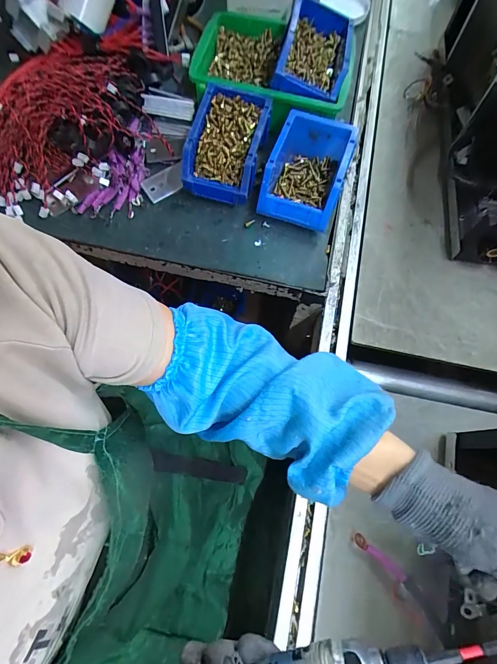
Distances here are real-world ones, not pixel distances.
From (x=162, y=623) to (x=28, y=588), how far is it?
0.326 metres

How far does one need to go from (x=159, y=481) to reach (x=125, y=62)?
0.666 m

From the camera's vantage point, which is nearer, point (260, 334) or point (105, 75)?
point (260, 334)

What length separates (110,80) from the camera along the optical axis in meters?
0.537

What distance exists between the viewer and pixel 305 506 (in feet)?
1.374

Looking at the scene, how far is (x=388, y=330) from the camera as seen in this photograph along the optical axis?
491mm

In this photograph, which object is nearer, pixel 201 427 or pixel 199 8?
pixel 201 427

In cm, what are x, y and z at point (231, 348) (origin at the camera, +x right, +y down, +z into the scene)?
(-1.4, 1.4, 29.3)

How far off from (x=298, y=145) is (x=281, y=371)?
424 mm

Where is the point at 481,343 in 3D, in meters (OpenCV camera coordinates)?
(0.336, 0.017, 0.488)

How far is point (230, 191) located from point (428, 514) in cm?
45.4

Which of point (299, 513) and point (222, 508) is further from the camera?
point (222, 508)

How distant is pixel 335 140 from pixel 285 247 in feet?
0.621

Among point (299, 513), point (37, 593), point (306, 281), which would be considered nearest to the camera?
point (37, 593)

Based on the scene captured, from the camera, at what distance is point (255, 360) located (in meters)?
0.293

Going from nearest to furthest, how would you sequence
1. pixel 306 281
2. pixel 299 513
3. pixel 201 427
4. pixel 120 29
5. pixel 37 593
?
pixel 37 593 < pixel 201 427 < pixel 299 513 < pixel 306 281 < pixel 120 29

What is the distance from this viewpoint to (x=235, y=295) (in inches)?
21.61

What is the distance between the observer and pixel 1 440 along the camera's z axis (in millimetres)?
180

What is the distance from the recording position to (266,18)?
56.7 centimetres

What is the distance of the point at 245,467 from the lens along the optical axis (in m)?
0.523

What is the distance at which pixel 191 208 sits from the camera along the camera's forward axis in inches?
20.85

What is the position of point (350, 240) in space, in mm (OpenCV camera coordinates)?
(165, -148, 548)

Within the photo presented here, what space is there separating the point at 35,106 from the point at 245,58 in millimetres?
344
